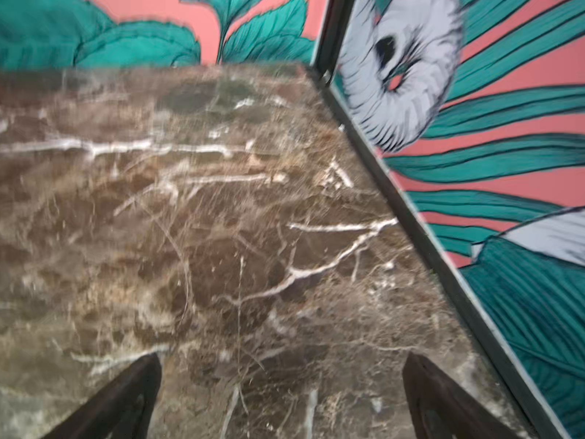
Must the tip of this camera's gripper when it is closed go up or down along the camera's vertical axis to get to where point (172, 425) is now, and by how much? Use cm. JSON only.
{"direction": "down", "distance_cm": 6.4}

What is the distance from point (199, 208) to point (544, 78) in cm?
30.1

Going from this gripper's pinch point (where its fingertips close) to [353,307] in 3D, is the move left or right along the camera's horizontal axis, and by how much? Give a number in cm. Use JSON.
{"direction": "right", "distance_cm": 5.4}

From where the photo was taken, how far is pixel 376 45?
359 mm

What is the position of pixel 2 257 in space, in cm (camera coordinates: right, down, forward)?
(-21.9, 2.7, 17.2)

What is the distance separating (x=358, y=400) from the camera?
0.169 metres

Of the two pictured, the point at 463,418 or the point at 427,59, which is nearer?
the point at 463,418

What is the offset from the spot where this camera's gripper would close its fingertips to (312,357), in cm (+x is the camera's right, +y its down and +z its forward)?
(1.9, 4.1, 8.4)

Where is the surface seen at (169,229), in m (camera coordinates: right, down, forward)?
(-0.108, 0.009, 0.209)

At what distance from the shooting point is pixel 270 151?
0.927 feet

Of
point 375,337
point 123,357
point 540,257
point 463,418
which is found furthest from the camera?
point 540,257

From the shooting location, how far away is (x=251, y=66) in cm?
37.0

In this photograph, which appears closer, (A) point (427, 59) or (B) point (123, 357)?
(B) point (123, 357)

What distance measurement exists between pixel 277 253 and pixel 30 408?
18.0 cm

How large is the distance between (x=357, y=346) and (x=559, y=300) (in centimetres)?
18.0

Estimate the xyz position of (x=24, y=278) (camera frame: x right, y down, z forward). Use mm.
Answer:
(-197, 40, 168)

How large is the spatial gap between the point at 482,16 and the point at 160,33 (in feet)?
1.227

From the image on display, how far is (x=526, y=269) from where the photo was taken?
0.237 metres

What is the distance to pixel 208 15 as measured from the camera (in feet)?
1.112

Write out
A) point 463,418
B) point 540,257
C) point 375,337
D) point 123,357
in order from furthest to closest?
point 540,257 > point 375,337 > point 123,357 > point 463,418

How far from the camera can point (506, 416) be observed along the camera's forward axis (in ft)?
0.599

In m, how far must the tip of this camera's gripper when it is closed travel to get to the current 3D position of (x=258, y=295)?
0.103

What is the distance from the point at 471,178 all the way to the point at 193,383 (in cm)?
31.1

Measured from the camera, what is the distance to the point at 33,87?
267mm

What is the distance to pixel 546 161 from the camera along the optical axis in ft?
0.701

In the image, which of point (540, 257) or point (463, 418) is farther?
point (540, 257)

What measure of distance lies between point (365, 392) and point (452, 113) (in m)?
0.271
